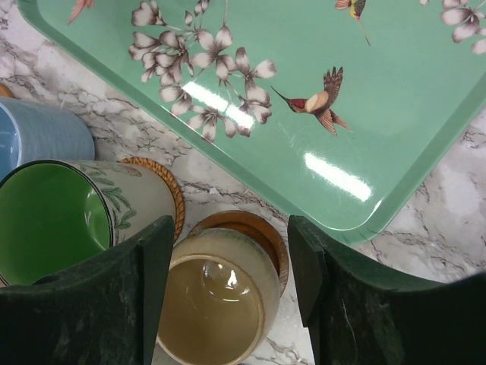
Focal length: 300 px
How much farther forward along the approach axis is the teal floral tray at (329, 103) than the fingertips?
approximately 6.1 inches
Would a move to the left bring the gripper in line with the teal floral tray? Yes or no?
no
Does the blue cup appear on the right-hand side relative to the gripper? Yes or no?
no
